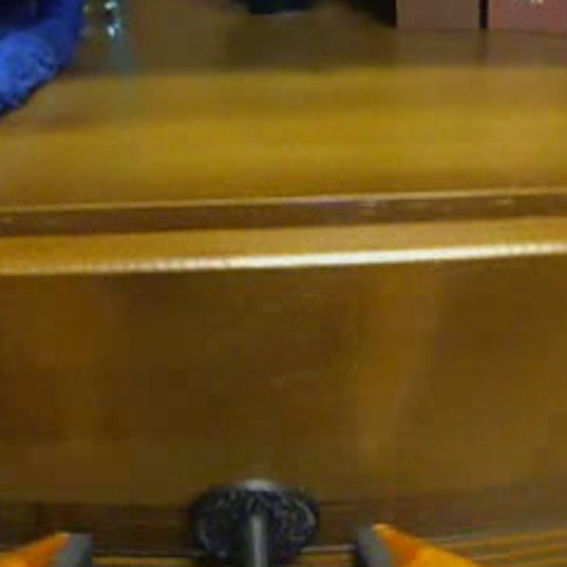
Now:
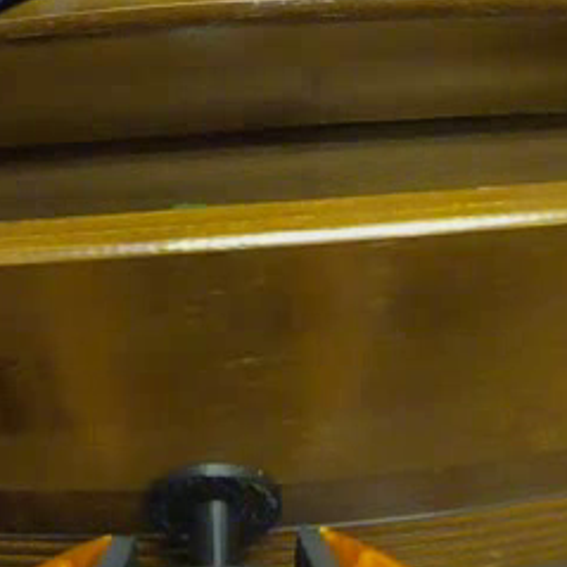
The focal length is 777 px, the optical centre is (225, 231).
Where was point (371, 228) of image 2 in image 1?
moved
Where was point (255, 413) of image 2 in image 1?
moved
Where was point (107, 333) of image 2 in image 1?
moved
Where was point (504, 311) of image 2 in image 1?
moved
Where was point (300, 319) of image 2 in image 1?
moved
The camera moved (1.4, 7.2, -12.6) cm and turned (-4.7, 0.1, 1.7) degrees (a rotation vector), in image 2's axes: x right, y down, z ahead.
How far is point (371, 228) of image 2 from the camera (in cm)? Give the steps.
Match in image 1: it moved, so can't triangulate
Estimated depth: about 13.4 cm
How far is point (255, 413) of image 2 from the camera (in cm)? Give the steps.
Match in image 1: it moved, so can't triangulate
Estimated depth: about 15.0 cm
